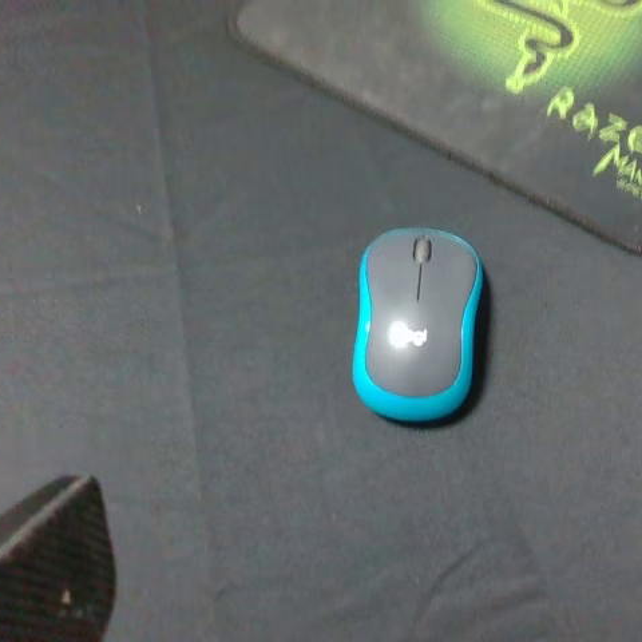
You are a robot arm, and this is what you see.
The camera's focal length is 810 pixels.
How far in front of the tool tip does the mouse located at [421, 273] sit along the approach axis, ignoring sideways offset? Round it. 0.24 meters
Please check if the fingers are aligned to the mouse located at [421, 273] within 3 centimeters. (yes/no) no
